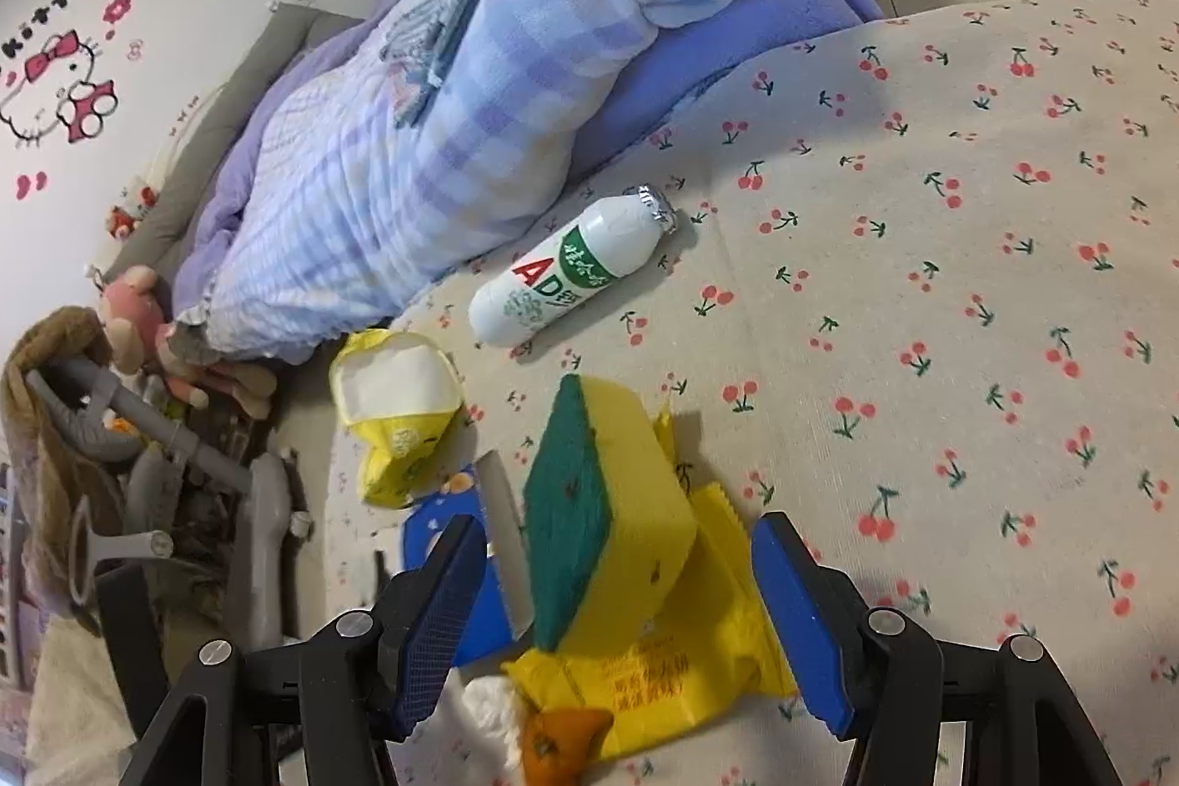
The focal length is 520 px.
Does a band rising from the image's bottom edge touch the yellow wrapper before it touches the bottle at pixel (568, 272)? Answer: Yes.
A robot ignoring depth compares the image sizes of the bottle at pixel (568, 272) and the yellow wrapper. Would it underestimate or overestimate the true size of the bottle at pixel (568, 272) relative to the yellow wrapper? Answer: Underestimate.
